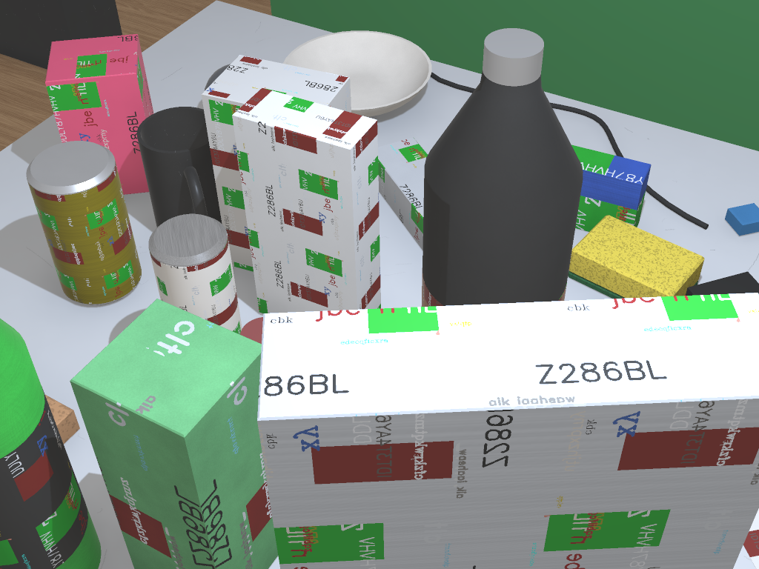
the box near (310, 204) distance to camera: 69.4 cm.
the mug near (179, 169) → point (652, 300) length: 49.3 cm.
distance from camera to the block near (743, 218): 86.1 cm.
